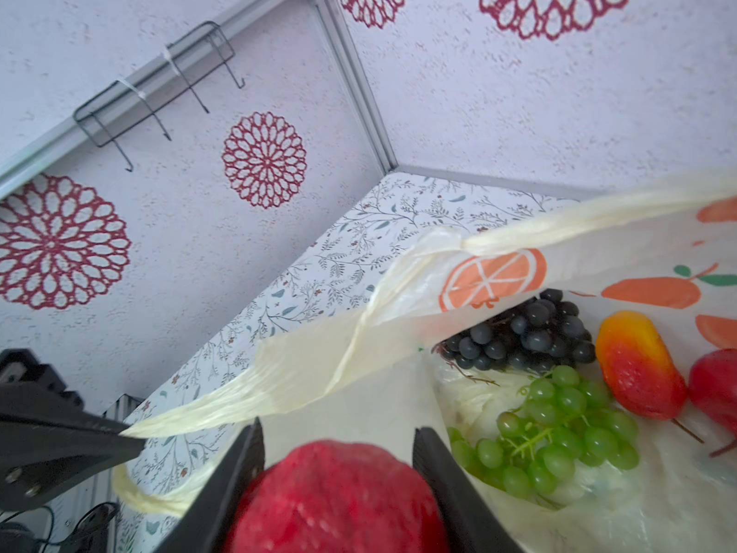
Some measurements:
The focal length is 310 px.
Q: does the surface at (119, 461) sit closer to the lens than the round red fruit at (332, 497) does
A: no
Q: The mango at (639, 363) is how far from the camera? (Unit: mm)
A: 248
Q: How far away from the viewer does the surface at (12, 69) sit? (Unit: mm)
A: 360
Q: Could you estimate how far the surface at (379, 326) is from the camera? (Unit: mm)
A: 189
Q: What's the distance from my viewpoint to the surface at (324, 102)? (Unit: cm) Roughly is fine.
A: 63
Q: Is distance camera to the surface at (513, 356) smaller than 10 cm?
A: no
